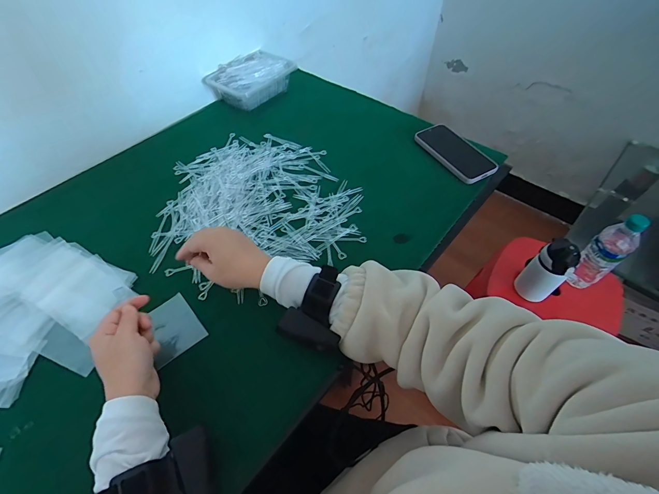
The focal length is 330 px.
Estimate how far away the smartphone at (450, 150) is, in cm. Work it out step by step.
Edge pixels: (421, 130), (486, 177)
Physical span parallel to the image plane ≈ 15.2 cm
Span in the image = √((486 - 421)² + (177 - 130)²) = 80 px
Distance from the camera = focal length × physical span / span in the image = 330 × 15.2 / 80 = 62.7 cm
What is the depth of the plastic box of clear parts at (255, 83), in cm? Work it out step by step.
Edge pixels: (220, 99), (289, 59)
Physical span parallel to the image plane ≈ 18.1 cm
Span in the image = √((289 - 220)² + (99 - 59)²) = 80 px
Distance from the camera = focal length × physical span / span in the image = 330 × 18.1 / 80 = 74.7 cm
